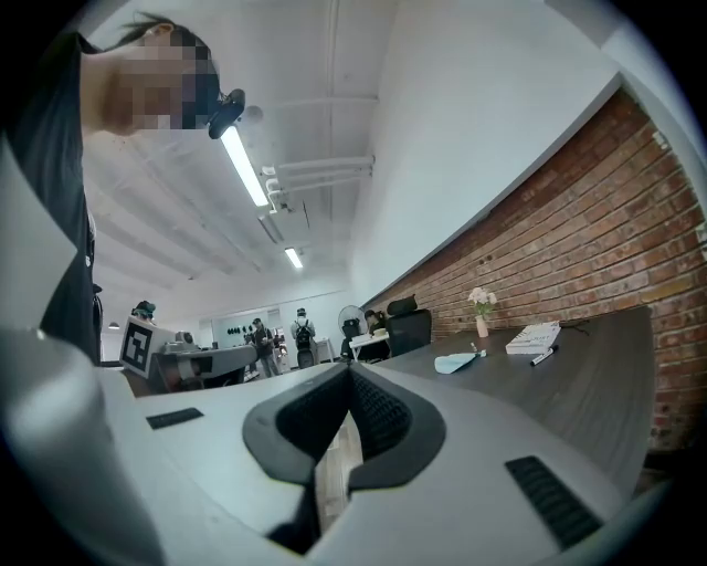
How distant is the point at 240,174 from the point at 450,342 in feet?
8.823

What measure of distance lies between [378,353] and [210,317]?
548.1cm

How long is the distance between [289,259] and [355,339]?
9.510 feet

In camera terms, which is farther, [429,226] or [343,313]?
[343,313]

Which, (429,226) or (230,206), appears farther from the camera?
(230,206)

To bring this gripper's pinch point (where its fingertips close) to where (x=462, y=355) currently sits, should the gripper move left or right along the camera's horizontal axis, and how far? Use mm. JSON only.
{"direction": "right", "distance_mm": 549}

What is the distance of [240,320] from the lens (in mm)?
4768

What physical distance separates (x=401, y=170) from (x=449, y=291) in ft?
3.840

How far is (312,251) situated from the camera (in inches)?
181.98

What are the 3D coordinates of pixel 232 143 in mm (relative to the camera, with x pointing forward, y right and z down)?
(1186, -1203, -1404)

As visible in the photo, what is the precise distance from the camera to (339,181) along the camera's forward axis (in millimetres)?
1984

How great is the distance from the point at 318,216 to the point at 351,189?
0.929 m

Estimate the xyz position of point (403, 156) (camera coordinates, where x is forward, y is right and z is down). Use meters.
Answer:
(1.233, 0.465, -1.100)

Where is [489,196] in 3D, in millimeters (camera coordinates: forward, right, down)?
(634, 690, -423)

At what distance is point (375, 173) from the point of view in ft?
6.280

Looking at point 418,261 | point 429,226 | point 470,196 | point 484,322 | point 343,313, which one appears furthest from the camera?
point 343,313

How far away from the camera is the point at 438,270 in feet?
4.624

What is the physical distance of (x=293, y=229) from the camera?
118.04 inches

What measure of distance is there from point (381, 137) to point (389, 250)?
1323 millimetres

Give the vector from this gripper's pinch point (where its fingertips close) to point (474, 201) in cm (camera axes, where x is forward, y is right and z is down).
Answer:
(63.0, 67.9, -48.6)

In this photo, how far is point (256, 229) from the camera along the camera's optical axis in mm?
3450

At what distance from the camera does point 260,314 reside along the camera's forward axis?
4937 millimetres

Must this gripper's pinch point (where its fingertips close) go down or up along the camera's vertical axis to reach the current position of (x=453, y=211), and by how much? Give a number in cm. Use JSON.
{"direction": "up", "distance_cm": 49.2}

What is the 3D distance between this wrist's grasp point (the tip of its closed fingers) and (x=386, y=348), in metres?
3.301

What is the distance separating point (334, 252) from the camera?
16.409 ft

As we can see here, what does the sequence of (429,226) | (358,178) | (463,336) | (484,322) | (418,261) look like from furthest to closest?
(358,178) > (418,261) > (429,226) > (463,336) > (484,322)

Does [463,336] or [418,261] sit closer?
[463,336]
